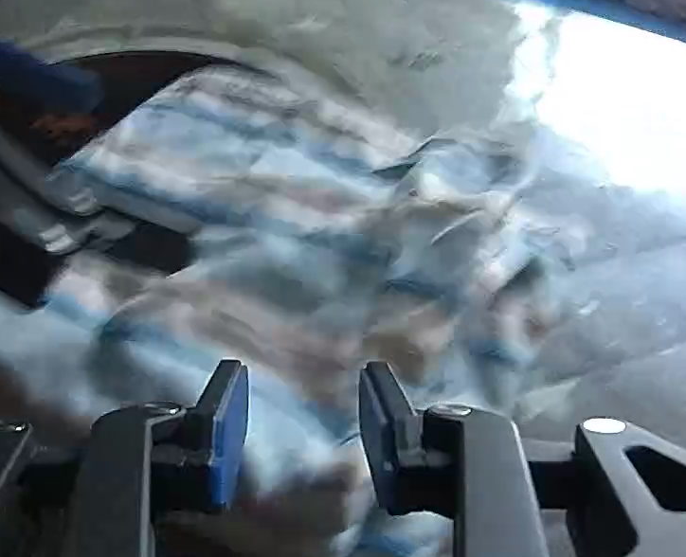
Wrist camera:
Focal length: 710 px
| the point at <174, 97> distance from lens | 0.34 metres |
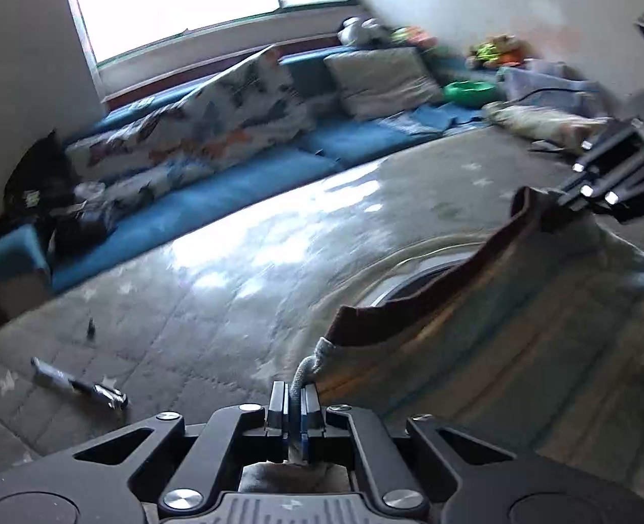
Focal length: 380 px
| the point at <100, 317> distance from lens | 0.33 metres |
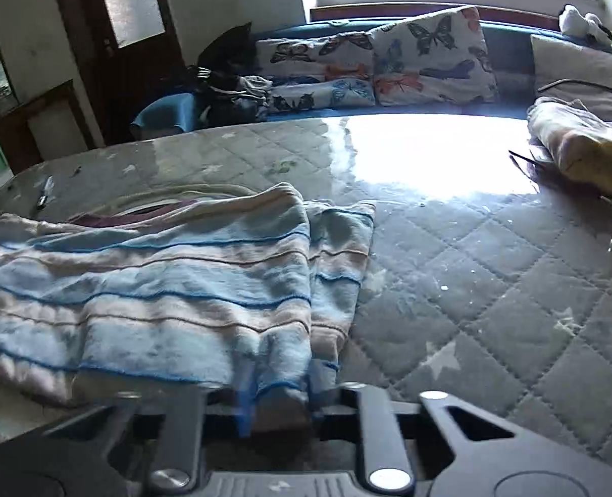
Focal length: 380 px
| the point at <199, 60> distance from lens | 1.85 metres |
